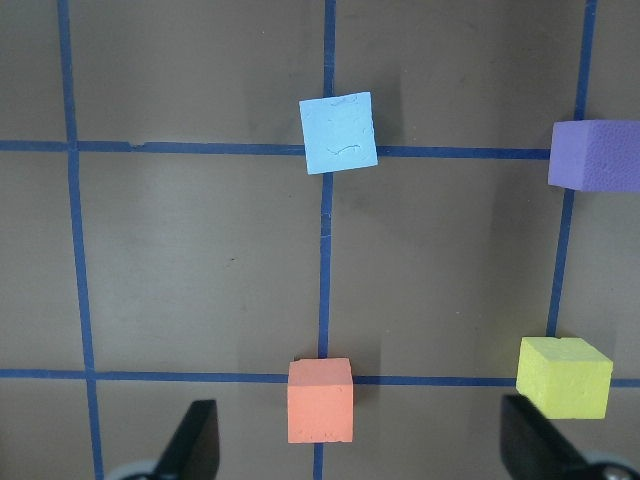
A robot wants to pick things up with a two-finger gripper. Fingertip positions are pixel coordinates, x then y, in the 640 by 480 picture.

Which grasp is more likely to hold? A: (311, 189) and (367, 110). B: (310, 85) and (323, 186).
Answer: B

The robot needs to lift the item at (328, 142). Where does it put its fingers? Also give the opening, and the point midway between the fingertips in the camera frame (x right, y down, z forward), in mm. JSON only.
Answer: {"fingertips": [[293, 140], [382, 128]], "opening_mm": 79, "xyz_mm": [14, -94, 412]}

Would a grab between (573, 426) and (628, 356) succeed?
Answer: No

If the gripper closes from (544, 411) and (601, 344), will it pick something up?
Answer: Yes

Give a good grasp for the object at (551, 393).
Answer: [[523, 393], [602, 349]]

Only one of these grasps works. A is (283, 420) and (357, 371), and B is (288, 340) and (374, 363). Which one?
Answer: A

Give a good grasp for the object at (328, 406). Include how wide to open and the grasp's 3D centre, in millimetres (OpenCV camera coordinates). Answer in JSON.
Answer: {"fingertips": [[279, 397], [361, 396]], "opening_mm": 82, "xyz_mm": [-2, 155, 459]}

